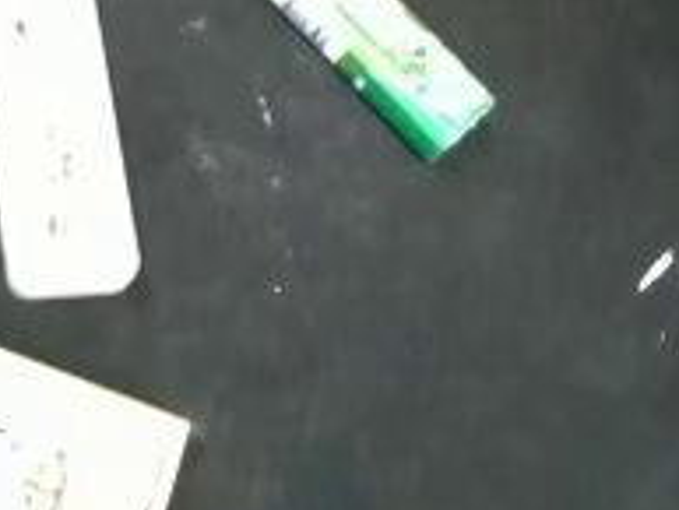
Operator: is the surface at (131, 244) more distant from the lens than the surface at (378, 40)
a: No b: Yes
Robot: a
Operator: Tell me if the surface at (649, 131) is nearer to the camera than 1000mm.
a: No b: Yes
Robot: b
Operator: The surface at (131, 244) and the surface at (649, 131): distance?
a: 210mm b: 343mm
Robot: a
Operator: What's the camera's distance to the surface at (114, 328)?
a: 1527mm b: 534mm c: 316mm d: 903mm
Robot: c
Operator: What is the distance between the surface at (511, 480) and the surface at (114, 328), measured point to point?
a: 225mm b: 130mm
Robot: b
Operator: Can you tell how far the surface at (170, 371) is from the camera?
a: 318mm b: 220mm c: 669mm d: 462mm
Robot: a
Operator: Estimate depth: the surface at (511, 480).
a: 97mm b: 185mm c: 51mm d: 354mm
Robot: d
